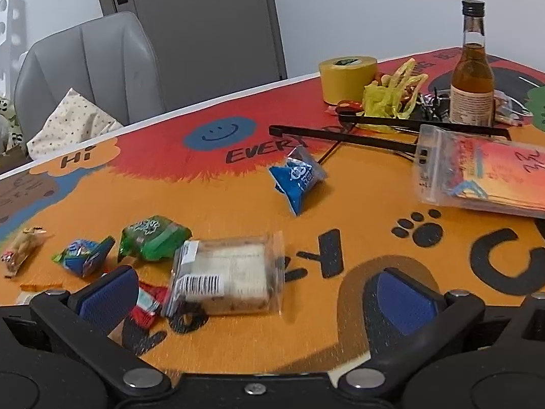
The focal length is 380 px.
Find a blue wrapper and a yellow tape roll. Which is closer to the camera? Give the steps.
Blue wrapper: pixel (293, 178), depth ≈ 31.1 cm
Yellow tape roll: pixel (344, 77), depth ≈ 46.6 cm
Depths: 31.1 < 46.6
Closer to the camera: blue wrapper
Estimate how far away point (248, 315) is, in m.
0.236
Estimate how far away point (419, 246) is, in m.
0.255
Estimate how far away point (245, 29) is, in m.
1.935
